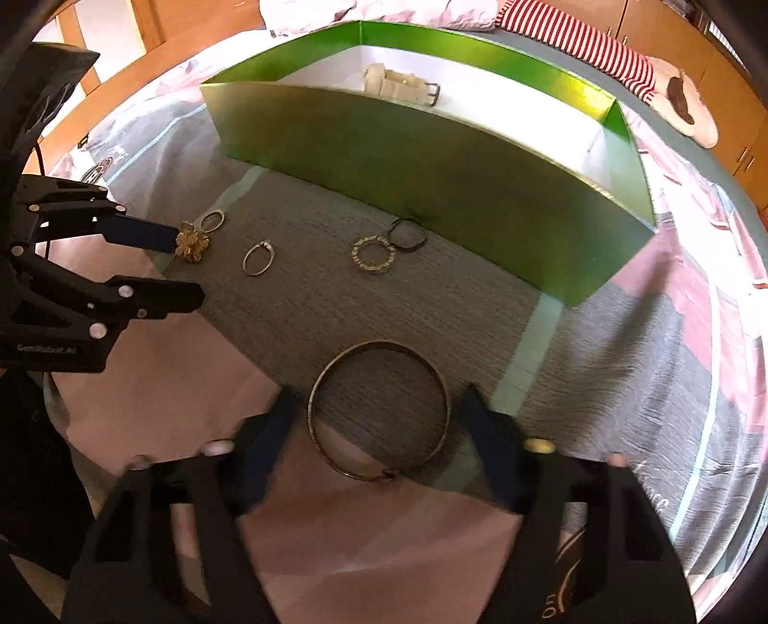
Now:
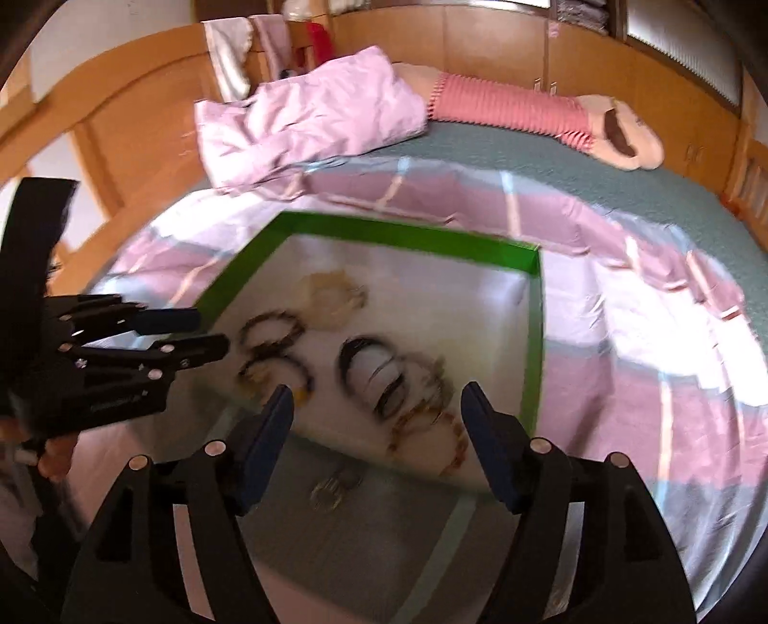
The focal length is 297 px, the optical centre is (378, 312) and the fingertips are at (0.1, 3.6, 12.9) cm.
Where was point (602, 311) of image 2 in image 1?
[662, 195]
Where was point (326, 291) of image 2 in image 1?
[395, 82]
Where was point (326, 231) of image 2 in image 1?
[395, 42]
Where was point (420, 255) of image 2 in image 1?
[495, 77]
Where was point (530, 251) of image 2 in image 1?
[608, 98]
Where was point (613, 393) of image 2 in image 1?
[678, 255]
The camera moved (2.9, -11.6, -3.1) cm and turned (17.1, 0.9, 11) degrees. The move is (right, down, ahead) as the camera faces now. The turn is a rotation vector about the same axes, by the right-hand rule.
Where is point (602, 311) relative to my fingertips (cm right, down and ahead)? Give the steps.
In image 1: (662, 195)
Lens distortion: too large to triangulate
Depth ≈ 24.9 cm
Right of the camera ≈ 23.8 cm
Down from the camera ≈ -0.1 cm
From the fingertips = (right, down, depth) - fingertips = (23.8, -0.1, 24.9) - (0.1, 3.6, 12.9) = (23.7, -3.7, 12.0) cm
Between the fingers? no
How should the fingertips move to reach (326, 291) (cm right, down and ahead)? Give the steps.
In image 1: (395, 82)
Lens distortion: too large to triangulate
Depth ≈ 28.2 cm
Right of the camera = (x - centre x) · depth / focal length = (326 - 378) · 28.2 / 297 = -4.9 cm
Down from the camera = (y - centre y) · depth / focal length = (291 - 312) · 28.2 / 297 = -2.0 cm
From the fingertips = (right, down, depth) - fingertips = (-4.9, -2.0, 28.2) - (0.1, 3.6, 12.9) = (-5.0, -5.6, 15.3) cm
Between the fingers? no
